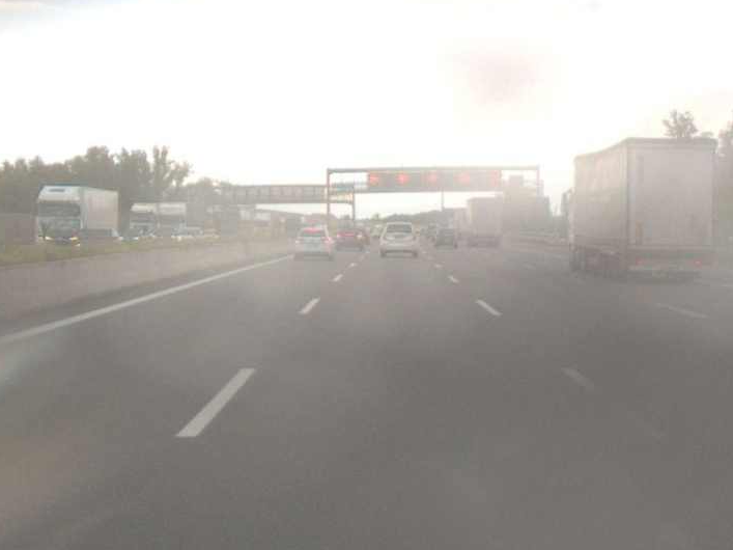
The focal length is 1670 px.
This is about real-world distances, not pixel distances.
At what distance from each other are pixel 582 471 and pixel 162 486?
2.59 meters

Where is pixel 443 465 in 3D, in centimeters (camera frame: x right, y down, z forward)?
(49, 115, 1065)

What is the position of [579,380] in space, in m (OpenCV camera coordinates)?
(2.14, 1.01, 16.87)

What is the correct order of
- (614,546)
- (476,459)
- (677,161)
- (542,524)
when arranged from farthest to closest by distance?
(677,161) → (476,459) → (542,524) → (614,546)

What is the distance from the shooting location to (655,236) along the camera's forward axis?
153ft

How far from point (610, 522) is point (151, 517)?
7.93ft

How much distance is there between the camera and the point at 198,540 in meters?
8.19

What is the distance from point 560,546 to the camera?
8.10 meters

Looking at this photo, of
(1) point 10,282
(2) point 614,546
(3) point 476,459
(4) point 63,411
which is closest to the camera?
(2) point 614,546

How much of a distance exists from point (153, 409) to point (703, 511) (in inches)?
252

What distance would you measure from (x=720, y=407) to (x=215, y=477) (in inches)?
223

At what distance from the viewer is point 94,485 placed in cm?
1010

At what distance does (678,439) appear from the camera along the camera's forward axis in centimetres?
1217

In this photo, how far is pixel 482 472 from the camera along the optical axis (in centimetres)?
1053

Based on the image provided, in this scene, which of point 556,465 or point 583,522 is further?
point 556,465

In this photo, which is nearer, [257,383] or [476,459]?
[476,459]

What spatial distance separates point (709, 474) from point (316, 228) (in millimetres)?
64988

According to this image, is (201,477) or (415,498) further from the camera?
(201,477)

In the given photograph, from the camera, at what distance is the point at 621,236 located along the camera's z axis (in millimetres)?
48478

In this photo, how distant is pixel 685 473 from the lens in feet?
34.1

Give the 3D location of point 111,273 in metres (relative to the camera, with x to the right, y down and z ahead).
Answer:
(-5.93, -0.03, 39.25)

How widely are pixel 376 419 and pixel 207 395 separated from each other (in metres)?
2.45

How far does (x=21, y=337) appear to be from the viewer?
23.1 metres
